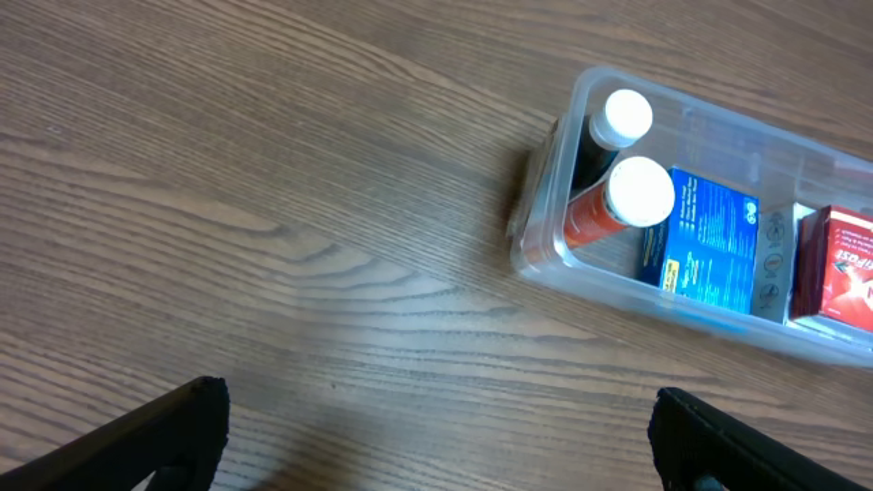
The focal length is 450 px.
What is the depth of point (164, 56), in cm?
31.7
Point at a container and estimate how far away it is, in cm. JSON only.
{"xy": [707, 141], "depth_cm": 30.7}
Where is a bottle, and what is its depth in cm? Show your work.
Pixel: (629, 202)
Opposite edges: (608, 175), (623, 228)
Apparent size = √((623 - 608)² + (228 - 175)²) = 55 px
Physical size ≈ 2.7 cm
Distance = focal length · physical size / apparent size = 450 · 2.7 / 55 = 22.1 cm
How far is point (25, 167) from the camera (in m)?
0.286
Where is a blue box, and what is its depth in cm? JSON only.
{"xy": [699, 246], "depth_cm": 33.4}
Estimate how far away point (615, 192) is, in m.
0.206
